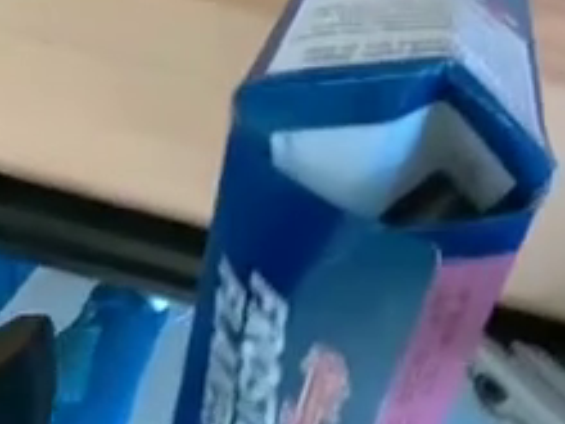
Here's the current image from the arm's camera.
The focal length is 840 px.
Operator: Tell me how far into the scene the spot at pixel (1, 86) sits, measured from the camera. I need it in centimeters. A rough figure will do. Write numbers in words.
Robot: Twenty-four centimetres
Operator: please estimate depth for the spot at pixel (419, 361)
I need it in centimeters. A rough figure will do. Write numbers in words.
Robot: Ten centimetres
Operator: If you measured straight from the spot at pixel (1, 86) to the spot at pixel (404, 386) with a ruler, what would you get? I need it in centimeters. A rough figure will do. Write numbers in words.
Robot: Eighteen centimetres
